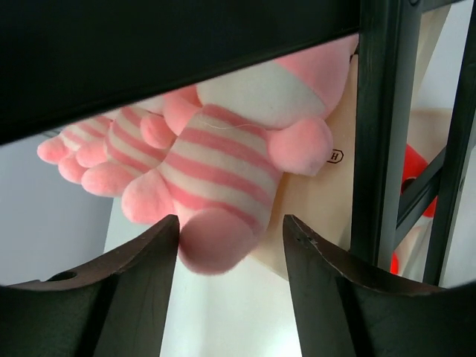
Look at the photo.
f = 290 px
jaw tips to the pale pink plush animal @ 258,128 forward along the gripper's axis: 5.4 centimetres
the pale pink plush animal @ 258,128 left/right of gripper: right
